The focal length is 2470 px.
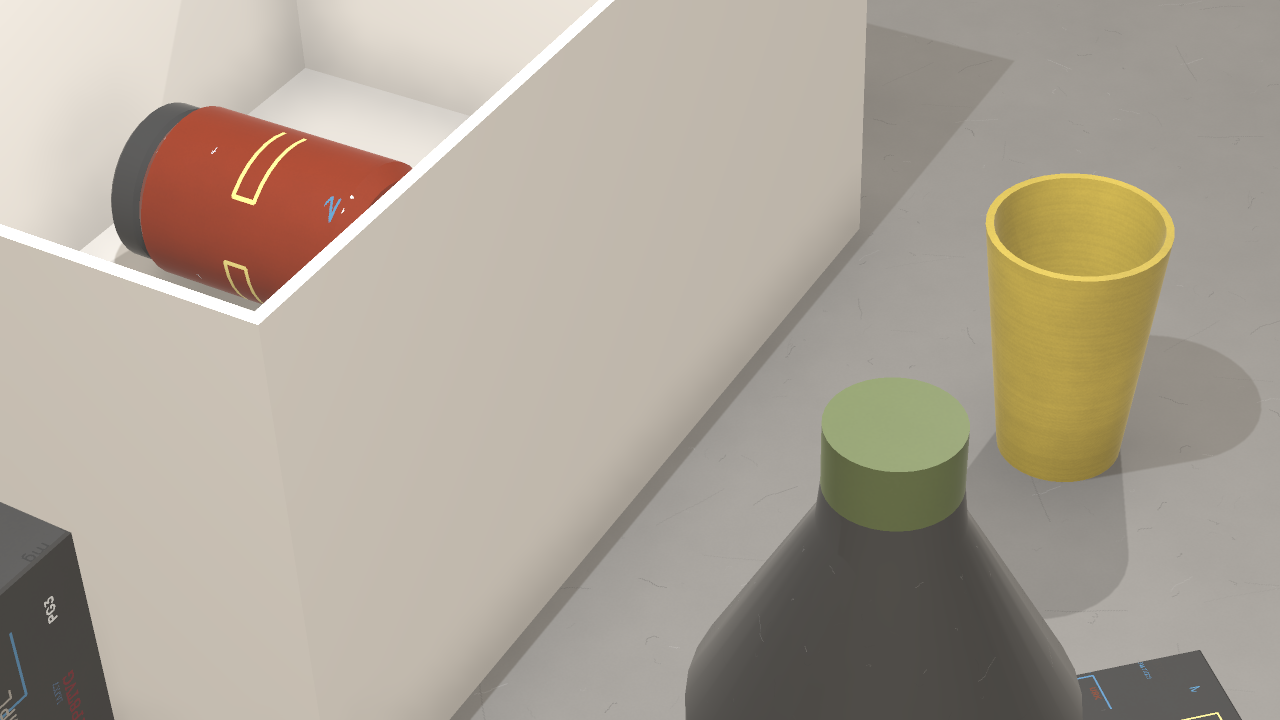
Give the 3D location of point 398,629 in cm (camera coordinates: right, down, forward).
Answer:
(-7.9, 8.8, 81.1)

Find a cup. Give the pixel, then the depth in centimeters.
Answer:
[1068, 321], 89.6 centimeters

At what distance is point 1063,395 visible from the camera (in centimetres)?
92.2

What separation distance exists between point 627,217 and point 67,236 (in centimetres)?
31.8

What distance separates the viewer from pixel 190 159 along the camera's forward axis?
1017 mm

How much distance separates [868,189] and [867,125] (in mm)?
53

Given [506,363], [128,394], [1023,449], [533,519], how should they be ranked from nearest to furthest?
[128,394], [506,363], [533,519], [1023,449]

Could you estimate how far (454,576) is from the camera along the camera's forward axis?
2.743 ft

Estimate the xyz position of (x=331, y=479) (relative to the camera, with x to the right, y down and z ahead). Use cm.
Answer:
(-9.3, 3.6, 74.4)

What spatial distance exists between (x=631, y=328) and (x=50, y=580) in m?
0.32

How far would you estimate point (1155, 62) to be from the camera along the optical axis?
1191 mm

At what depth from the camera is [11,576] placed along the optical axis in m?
0.61

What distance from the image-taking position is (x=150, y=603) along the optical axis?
793 millimetres

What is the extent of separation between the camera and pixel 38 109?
1.03 metres

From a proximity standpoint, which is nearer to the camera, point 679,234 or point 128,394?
point 128,394

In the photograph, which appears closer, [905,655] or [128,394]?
[905,655]

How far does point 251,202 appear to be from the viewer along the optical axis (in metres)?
1.00

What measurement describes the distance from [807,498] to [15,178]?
36.1cm
